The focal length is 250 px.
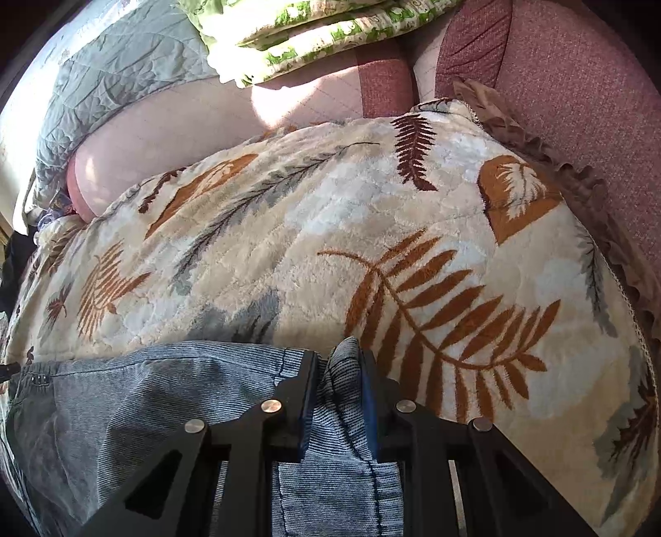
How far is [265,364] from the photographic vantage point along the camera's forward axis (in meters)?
0.135

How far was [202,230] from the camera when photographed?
22.9 centimetres

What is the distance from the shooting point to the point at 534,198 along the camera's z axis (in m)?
0.188

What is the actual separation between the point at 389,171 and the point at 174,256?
0.233 m

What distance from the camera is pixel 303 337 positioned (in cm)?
15.5

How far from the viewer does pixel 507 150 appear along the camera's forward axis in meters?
0.233

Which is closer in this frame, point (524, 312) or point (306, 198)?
point (524, 312)

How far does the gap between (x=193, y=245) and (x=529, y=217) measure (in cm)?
32.6

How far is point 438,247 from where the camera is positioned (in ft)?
0.585

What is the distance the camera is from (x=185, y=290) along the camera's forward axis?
0.627 ft

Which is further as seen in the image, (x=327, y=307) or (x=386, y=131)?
(x=386, y=131)

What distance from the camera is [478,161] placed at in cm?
23.4

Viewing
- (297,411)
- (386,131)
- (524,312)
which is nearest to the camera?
(297,411)

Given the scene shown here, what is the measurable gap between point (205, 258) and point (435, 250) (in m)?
0.193

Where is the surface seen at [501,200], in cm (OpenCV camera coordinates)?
(16.2, -8.8, 19.6)

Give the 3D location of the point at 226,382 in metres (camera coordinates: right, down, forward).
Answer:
(-0.064, 0.053, 0.133)

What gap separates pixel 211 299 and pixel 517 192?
0.305 meters

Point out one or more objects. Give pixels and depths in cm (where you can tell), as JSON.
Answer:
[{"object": "pants", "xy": [145, 393], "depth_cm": 11.3}, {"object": "green patterned quilt", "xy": [310, 41]}, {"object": "blanket", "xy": [372, 248], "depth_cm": 18.2}, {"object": "grey quilt", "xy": [103, 83]}]
